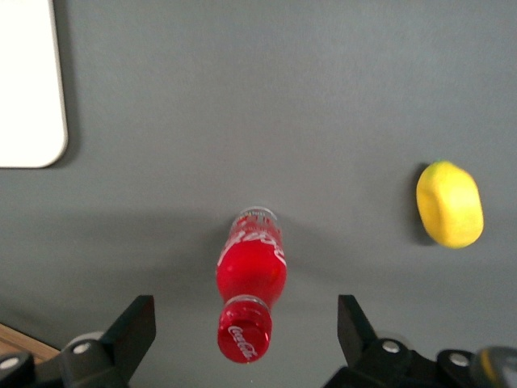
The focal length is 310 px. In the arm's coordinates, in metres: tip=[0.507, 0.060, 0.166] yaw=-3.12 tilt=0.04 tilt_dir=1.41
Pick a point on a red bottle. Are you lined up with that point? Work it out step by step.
Red bottle: pixel (250, 274)
Going straight down, the gripper lands at: (242, 301)
Gap right in the image ≈ 0.003 m
Gap up in the image ≈ 0.001 m
Image right, in the arm's axes = (cos(yaw), sin(yaw)) = (cos(-3.12), sin(-3.12)) = (-1.000, -0.022)
Image up, in the arm's axes = (-sin(yaw), cos(yaw)) = (0.022, -1.000)
Move = gap right × image right + gap up × image up = 0.003 × (-1.000, -0.022) + 0.001 × (0.022, -1.000) = (-0.003, -0.001) m
Target = tip + move = (0.507, 0.060) + (-0.003, -0.001) = (0.504, 0.059) m
Distance to move = √((-0.003)² + (-0.001)²) = 0.003 m
Lined up (within 0.02 m)? 0.003 < 0.02, so yes
